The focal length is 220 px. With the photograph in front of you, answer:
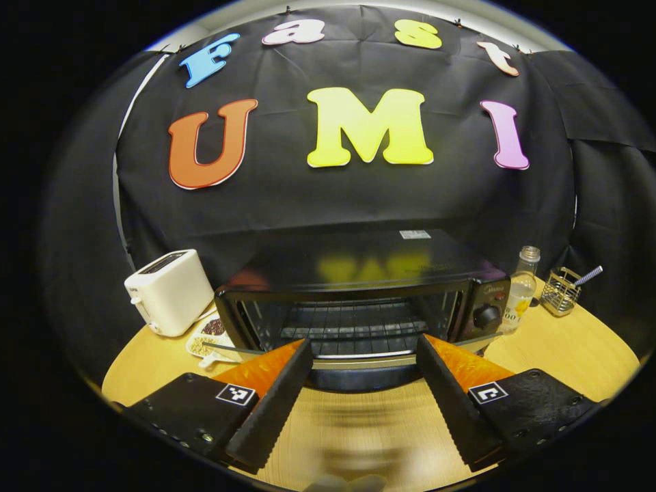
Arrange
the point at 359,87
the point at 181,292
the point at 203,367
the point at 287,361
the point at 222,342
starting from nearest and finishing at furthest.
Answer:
the point at 287,361 → the point at 203,367 → the point at 222,342 → the point at 181,292 → the point at 359,87

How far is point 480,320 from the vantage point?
17.4 cm

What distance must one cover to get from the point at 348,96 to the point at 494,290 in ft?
1.961

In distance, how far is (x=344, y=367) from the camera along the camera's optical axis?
0.140m

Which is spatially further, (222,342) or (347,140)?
(347,140)

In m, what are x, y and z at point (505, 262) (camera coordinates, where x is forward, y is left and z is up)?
(0.534, -0.568, -0.060)

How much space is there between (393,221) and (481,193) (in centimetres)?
28.5

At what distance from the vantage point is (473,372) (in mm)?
74

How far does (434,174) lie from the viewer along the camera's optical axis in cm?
49.2

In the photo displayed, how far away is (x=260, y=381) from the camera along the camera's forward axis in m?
0.087

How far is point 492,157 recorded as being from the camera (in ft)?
1.503

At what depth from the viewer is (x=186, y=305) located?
0.384 meters

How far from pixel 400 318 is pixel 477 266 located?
164mm

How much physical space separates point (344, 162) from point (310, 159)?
8.3cm

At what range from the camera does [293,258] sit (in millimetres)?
272

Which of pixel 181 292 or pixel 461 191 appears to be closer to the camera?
pixel 181 292

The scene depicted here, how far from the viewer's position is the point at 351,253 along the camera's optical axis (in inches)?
10.56

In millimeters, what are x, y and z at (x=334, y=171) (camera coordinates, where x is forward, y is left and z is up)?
(507, -11, 208)

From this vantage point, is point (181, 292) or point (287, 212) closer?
point (181, 292)

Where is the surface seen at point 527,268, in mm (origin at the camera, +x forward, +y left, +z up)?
(226, -297, -37)

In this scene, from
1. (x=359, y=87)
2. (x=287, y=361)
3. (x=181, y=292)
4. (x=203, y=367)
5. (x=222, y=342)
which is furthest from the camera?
(x=359, y=87)

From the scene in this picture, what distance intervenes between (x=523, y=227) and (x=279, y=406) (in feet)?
2.611

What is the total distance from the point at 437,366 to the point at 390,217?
471 millimetres
